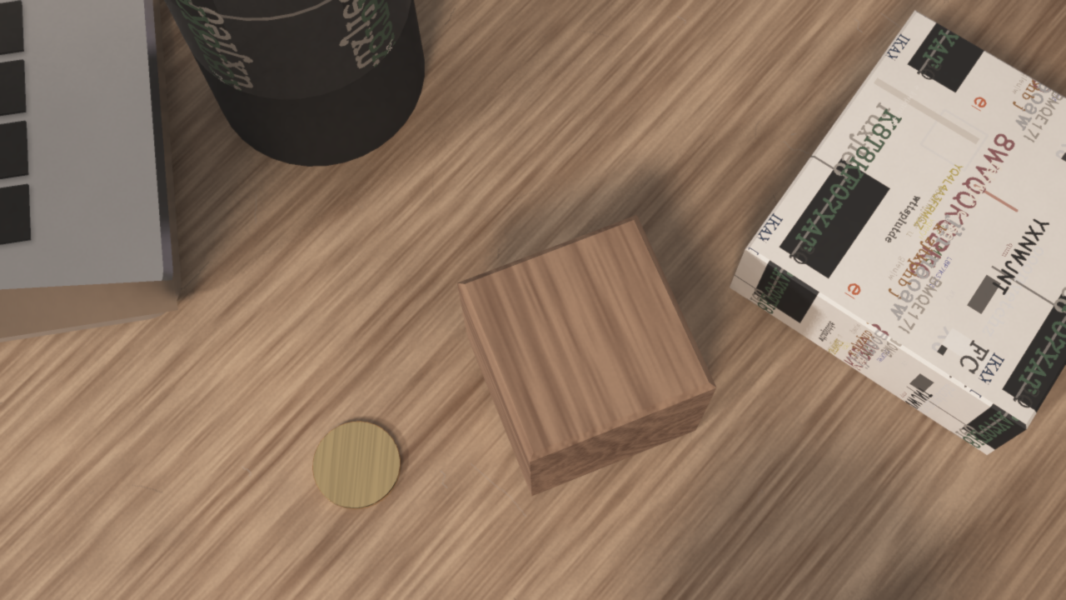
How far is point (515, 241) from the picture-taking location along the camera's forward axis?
0.350m

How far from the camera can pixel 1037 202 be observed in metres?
0.320

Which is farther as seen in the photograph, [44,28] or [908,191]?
[44,28]

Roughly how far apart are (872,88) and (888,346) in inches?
2.68

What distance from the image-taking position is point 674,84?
365mm

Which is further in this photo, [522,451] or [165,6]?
[165,6]

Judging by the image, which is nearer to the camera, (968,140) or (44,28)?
(968,140)

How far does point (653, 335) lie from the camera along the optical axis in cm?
29.3

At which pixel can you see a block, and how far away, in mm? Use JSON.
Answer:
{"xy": [585, 354], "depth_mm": 292}

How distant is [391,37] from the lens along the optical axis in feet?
1.052

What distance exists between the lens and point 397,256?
34.9cm

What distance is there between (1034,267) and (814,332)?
2.20 inches

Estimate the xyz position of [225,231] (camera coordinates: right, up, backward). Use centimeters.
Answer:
(-8.4, 1.9, -35.2)

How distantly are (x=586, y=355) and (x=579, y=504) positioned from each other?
53 mm

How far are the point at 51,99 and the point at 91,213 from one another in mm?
37

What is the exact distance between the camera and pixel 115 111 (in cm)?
35.1

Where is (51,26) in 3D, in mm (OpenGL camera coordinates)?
(-135, 77, -359)

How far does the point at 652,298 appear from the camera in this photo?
0.972 feet
